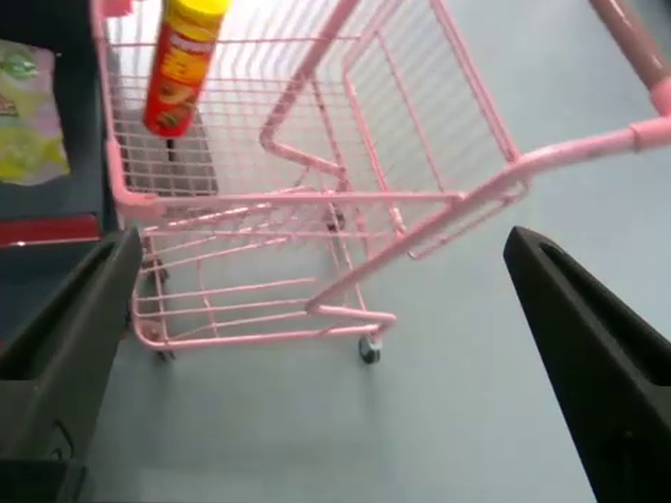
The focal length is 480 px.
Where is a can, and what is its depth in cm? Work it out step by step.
Pixel: (185, 67)
Edge pixels: (154, 60), (207, 70)
Size in the image = √((207 - 154)² + (70 - 60)²) = 54 px
Physical size ≈ 6.0 cm
Distance = focal length · physical size / size in the image = 480 · 6.0 / 54 = 53.3 cm
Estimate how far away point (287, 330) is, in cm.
118.2
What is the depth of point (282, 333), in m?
1.087
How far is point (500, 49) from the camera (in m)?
1.944
